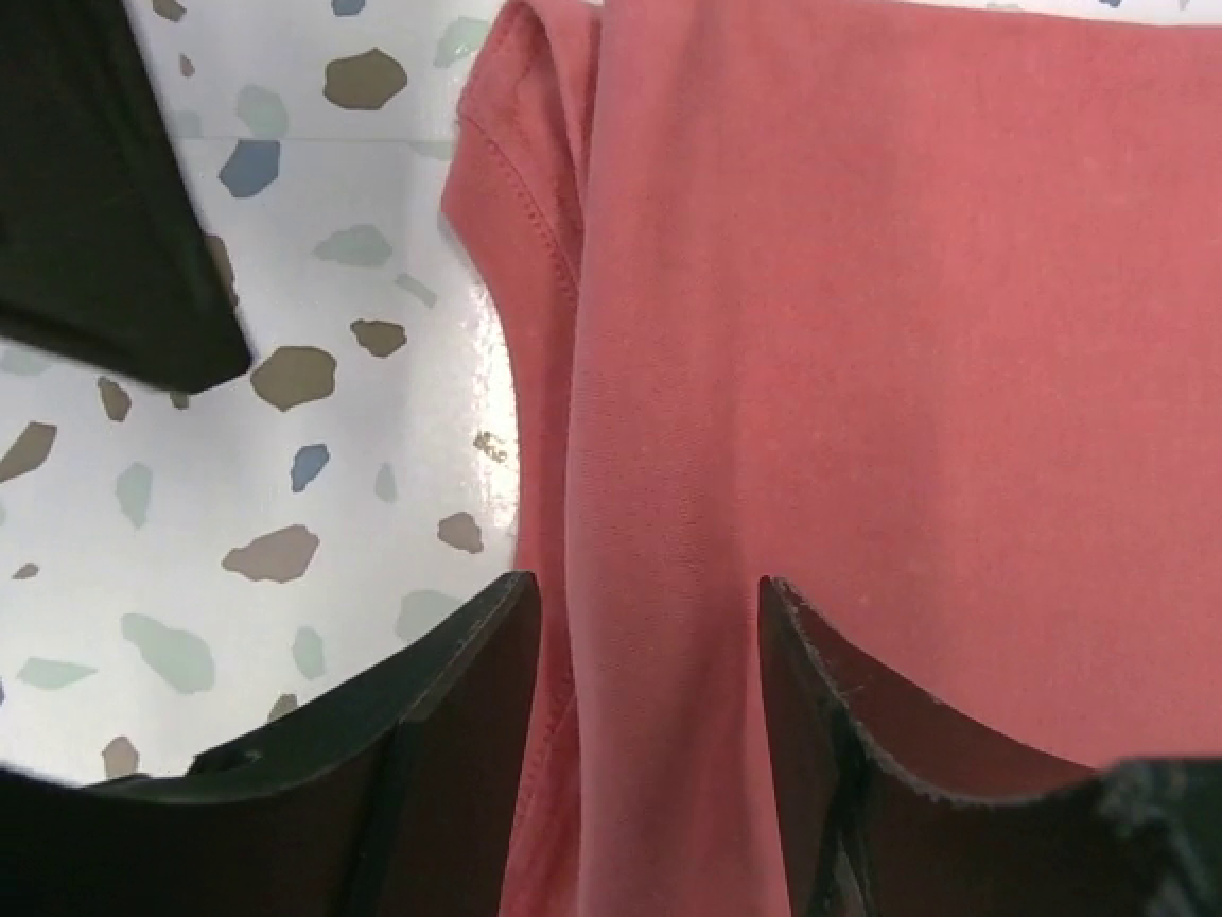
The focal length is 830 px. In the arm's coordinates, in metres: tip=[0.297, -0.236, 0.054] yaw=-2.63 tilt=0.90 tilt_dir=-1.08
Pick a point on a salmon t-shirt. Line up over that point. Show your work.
Salmon t-shirt: pixel (945, 317)
Where the gripper would land: (647, 587)
Gap right in the image ≈ 0.062 m
Gap up in the image ≈ 0.056 m
Image right, in the arm's axes = (cos(yaw), sin(yaw)) = (cos(-2.63), sin(-2.63)) = (-0.872, -0.490)
Image up, in the arm's axes = (-sin(yaw), cos(yaw)) = (0.490, -0.872)
Move = gap right · image right + gap up · image up = 0.062 · (-0.872, -0.490) + 0.056 · (0.490, -0.872) = (-0.027, -0.079) m
Target = tip + move = (0.297, -0.236) + (-0.027, -0.079) = (0.270, -0.315) m
Distance to move = √((-0.027)² + (-0.079)²) = 0.083 m
Lined up to begin with (within 0.02 m)? 0.083 ≥ 0.02, so no
